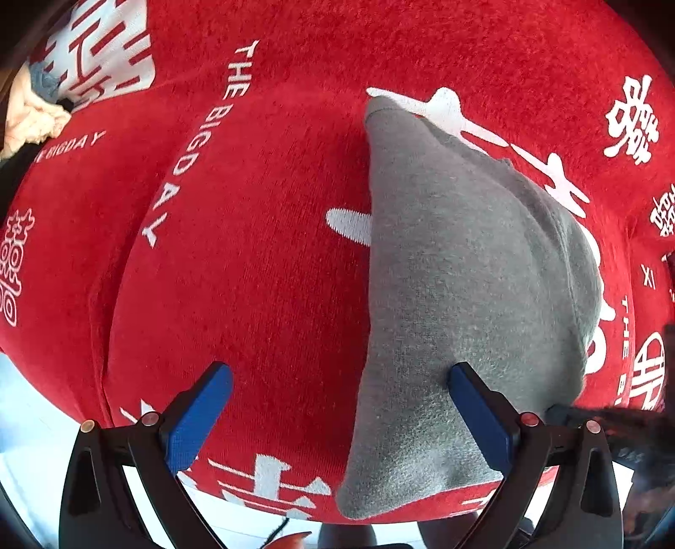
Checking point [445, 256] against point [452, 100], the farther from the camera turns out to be point [452, 100].
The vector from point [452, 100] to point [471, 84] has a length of 35mm.
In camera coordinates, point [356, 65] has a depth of 215mm.
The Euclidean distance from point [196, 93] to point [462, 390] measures 405mm.
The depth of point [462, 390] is 92mm.
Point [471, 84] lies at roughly 209mm from the camera.
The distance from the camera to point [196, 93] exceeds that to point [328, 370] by 71mm.
